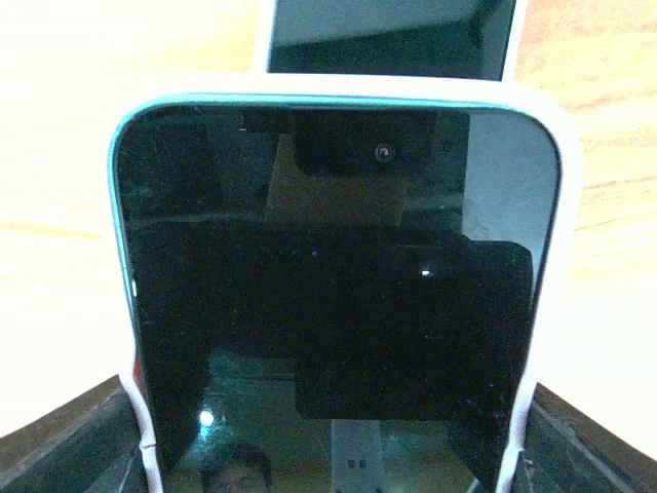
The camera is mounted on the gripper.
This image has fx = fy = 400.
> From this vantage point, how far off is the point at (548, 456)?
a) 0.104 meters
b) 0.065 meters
b
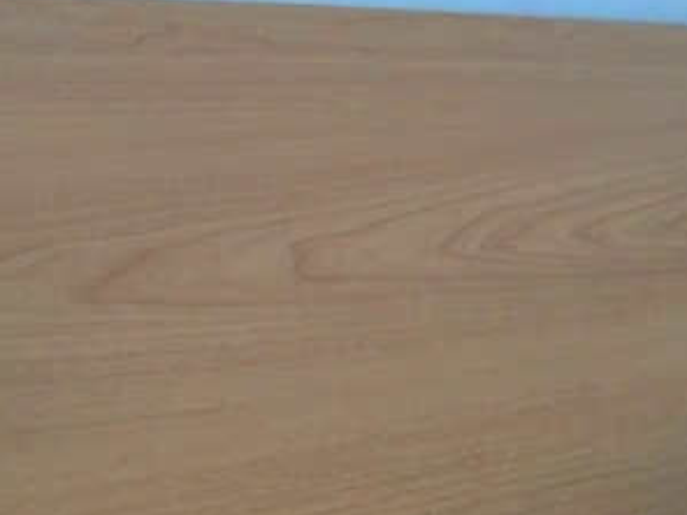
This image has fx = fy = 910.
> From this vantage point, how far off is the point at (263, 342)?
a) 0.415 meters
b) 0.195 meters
a
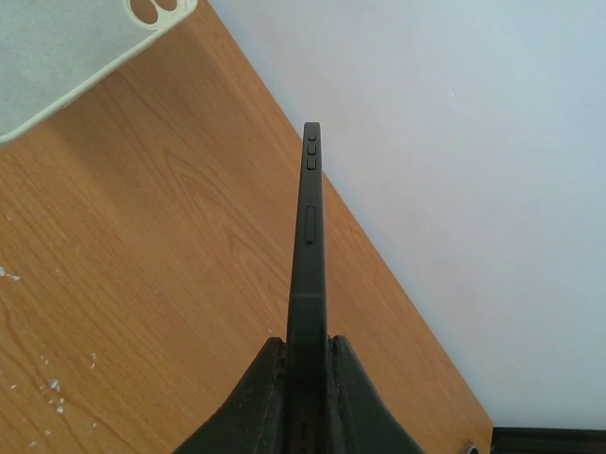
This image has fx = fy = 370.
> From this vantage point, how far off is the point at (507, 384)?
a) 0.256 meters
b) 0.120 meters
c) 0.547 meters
c
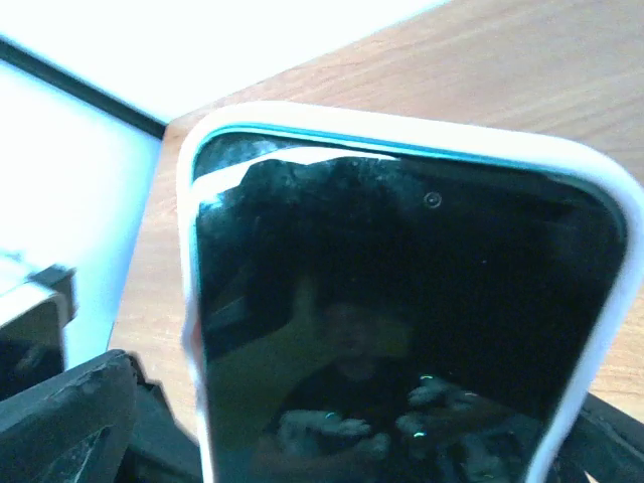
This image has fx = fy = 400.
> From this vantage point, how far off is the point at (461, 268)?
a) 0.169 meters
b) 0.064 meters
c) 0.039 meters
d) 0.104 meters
b
